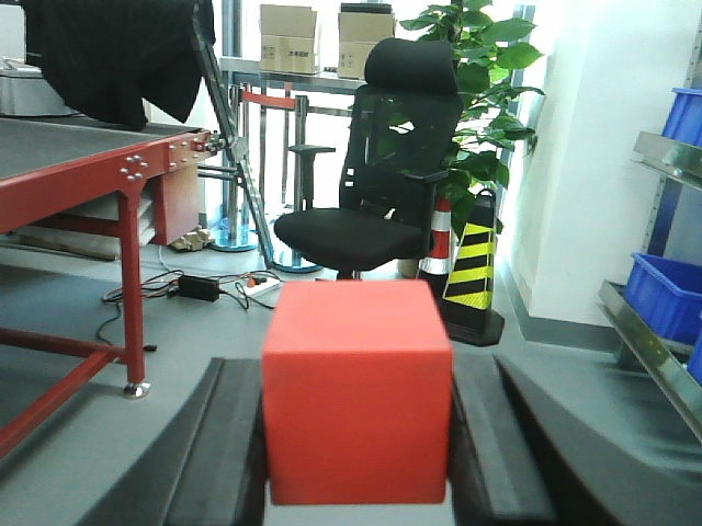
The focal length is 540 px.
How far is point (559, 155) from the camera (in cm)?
206.1
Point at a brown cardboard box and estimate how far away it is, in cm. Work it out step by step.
Location: (289, 26)
Opposite edges: (262, 38), (316, 39)
Span in pixels = √((316 − 262)² + (39 − 38)²) = 54 px
Physical span ≈ 26.3 cm
Depth = focal length × physical span ÷ span in pixels = 540 × 26.3 ÷ 54 = 263.0 cm
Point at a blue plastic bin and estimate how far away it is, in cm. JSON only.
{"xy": [664, 287], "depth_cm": 157.0}
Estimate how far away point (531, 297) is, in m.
2.212
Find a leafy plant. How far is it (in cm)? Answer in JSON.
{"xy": [488, 49], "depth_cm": 239.2}
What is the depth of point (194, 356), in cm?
197.0
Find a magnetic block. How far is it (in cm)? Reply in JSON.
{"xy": [357, 351], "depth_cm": 10.5}
